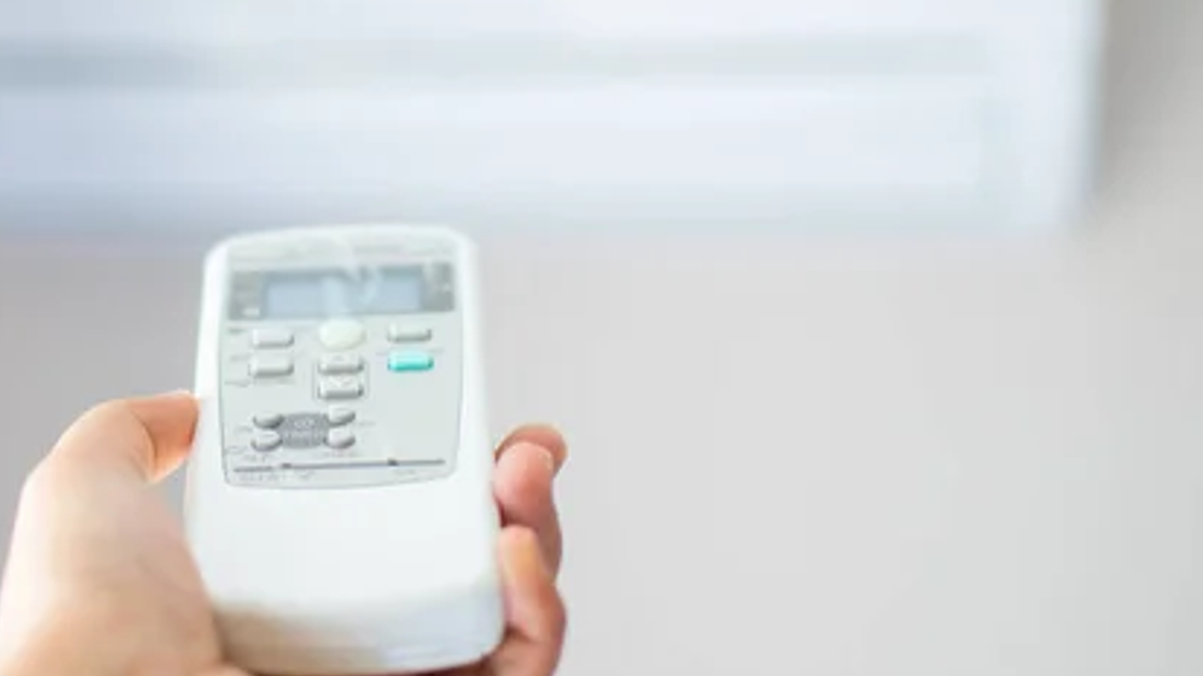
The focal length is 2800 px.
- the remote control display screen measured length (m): 0.04
